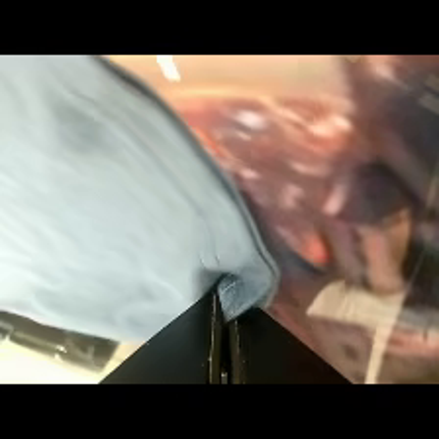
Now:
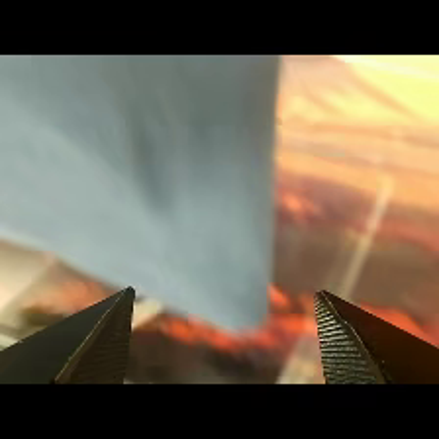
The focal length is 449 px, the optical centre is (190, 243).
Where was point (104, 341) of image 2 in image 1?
on the gripper
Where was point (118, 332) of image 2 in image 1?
on the gripper
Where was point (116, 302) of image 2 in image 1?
on the gripper
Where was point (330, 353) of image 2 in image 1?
on the gripper
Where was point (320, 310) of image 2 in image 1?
on the gripper
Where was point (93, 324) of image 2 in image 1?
on the gripper
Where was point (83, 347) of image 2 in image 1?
on the gripper
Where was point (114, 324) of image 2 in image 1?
on the gripper
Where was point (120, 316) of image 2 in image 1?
on the gripper
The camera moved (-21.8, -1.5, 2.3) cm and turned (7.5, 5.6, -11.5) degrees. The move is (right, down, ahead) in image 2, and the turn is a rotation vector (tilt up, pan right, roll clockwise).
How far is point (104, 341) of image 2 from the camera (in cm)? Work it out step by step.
Same point in image 1: it moves with the camera, so can't triangulate
Depth by eye ≈ 13.8 cm
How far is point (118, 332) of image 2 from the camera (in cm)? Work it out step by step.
Same point in image 1: it moves with the camera, so can't triangulate
Depth by eye ≈ 15.1 cm
